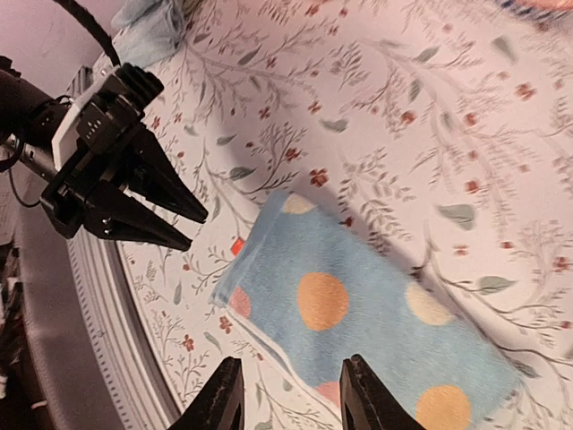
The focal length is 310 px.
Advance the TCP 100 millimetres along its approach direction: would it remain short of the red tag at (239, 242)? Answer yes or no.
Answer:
yes
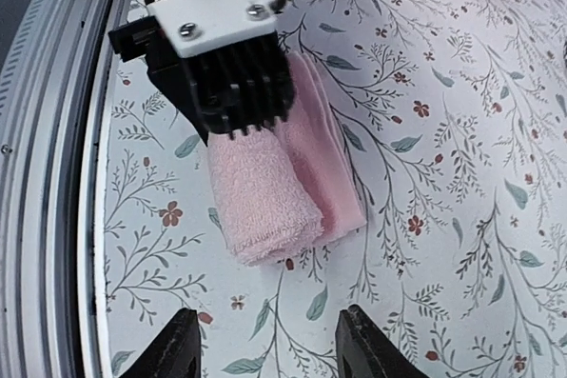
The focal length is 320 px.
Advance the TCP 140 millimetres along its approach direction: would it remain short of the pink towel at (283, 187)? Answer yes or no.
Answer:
no
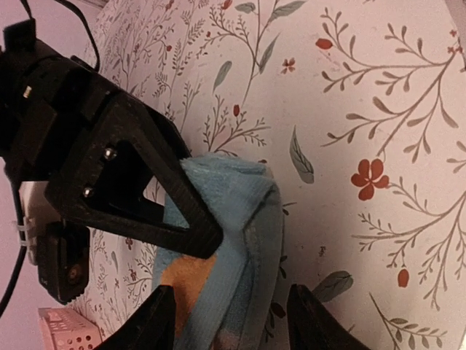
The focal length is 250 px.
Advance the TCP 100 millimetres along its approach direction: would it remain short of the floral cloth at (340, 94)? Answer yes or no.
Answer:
no
